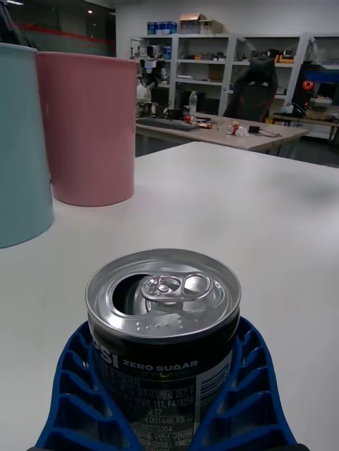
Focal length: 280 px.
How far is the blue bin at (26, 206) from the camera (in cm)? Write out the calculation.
Physical size ≈ 22.5 cm
Edges: (26, 47), (26, 240)
Apparent size = 240 - 47 = 193 px
Distance from the camera = focal length · physical size / apparent size = 280 · 22.5 / 193 = 32.6 cm
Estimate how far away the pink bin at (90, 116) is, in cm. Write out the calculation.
Physical size ≈ 21.9 cm
Edges: (86, 55), (86, 205)
Apparent size = 205 - 55 = 150 px
Distance from the camera = focal length · physical size / apparent size = 280 · 21.9 / 150 = 40.9 cm
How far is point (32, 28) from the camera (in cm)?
624.3
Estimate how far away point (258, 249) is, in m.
0.387
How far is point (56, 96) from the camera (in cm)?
38.5
